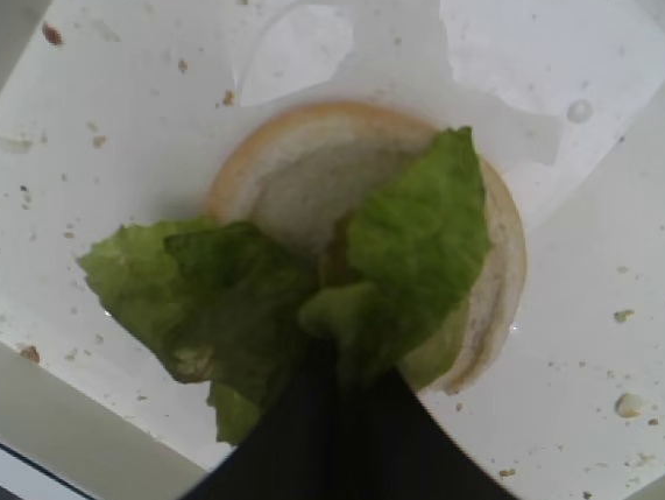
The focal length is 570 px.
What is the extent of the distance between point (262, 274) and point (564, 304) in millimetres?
92

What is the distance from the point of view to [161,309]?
13.0cm

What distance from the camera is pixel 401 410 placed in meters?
0.09

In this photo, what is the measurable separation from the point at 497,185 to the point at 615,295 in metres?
0.05

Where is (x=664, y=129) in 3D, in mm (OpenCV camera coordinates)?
(84, -30, 142)

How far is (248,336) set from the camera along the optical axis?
127 mm

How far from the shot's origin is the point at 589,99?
14.0 cm

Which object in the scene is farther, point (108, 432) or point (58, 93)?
point (108, 432)

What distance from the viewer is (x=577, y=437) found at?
0.19 metres

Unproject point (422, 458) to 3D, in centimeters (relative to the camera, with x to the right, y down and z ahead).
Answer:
(1.2, 2.8, 7.6)

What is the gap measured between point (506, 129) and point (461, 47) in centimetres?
2.4

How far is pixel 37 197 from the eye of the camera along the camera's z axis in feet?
0.55

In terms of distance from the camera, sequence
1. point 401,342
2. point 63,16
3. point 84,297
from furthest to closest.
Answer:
point 84,297 → point 63,16 → point 401,342

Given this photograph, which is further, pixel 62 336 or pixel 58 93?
pixel 62 336

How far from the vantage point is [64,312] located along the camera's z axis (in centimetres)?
18.5

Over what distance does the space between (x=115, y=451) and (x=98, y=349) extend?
36mm

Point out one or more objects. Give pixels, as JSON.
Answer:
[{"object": "lettuce", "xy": [299, 294]}]

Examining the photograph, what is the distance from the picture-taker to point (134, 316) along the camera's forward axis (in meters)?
0.13
